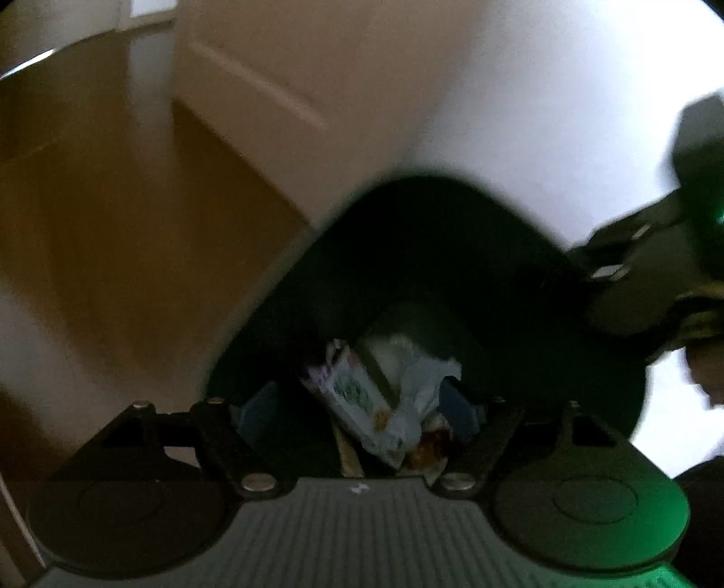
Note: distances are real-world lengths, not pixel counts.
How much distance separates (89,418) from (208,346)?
21.9 centimetres

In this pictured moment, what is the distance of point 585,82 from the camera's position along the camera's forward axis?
0.965 feet

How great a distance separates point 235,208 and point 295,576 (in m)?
0.640

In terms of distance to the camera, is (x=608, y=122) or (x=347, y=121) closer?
(x=608, y=122)

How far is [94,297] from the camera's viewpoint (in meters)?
0.412

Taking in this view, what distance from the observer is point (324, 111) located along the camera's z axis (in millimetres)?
467

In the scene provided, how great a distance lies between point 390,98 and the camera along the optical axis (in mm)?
388

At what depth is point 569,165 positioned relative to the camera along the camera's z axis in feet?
1.236

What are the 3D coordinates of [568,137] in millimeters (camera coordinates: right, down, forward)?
(276, -231, 356)

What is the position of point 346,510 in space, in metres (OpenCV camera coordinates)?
(-0.003, 0.037, 0.052)

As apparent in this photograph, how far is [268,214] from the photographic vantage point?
0.603 metres

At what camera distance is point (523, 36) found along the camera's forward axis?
0.991 ft

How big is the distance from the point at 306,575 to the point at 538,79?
51.2 cm

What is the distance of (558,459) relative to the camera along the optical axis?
62mm

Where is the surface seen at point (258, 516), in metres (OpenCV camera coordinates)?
(-0.019, 0.037, 0.048)

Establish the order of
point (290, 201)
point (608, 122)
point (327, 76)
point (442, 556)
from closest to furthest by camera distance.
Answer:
1. point (442, 556)
2. point (608, 122)
3. point (327, 76)
4. point (290, 201)

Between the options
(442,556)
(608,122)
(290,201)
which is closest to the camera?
(442,556)

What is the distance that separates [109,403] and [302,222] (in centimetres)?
46.1

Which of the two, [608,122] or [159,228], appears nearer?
[608,122]

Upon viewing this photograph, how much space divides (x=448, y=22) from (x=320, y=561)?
444 millimetres

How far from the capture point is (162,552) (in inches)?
1.38

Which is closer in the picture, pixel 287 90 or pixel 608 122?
pixel 608 122

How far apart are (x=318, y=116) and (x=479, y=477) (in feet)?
1.808
